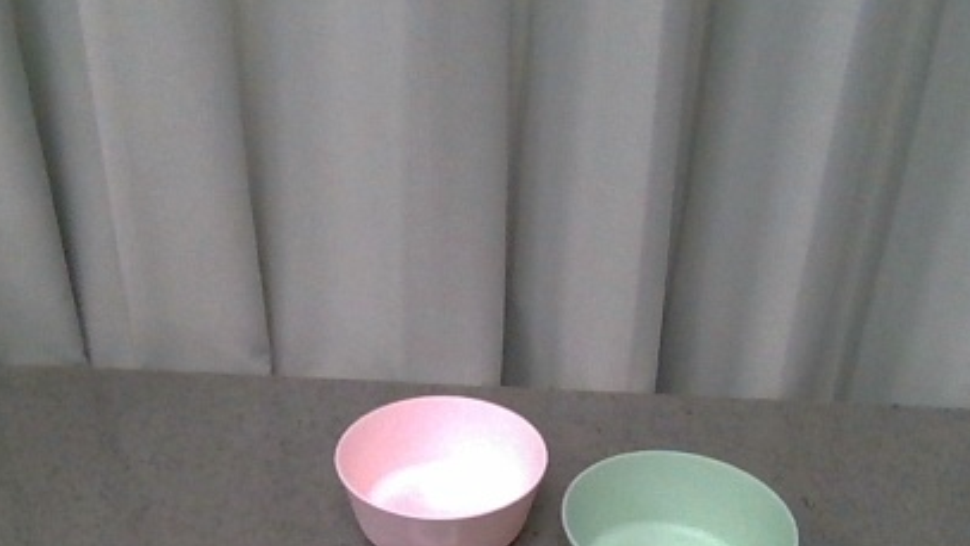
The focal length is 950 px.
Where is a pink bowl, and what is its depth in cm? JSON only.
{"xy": [439, 473], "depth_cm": 58.6}
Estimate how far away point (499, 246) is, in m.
0.648
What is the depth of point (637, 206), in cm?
61.4
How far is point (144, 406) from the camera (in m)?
0.665
